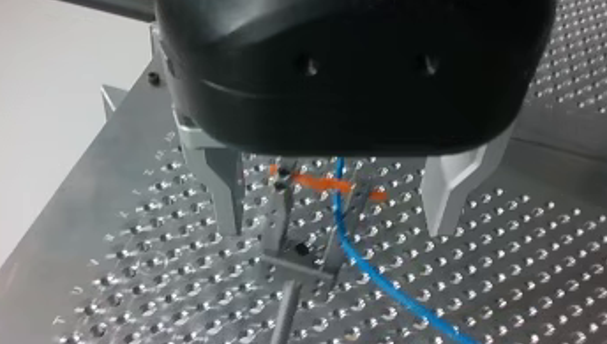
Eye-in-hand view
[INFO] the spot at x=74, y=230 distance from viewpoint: 34.0 cm
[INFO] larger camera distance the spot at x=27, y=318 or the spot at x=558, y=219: the spot at x=558, y=219
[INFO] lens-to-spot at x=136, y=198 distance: 36.4 cm
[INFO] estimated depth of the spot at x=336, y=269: 20.1 cm
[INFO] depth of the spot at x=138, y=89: 43.8 cm
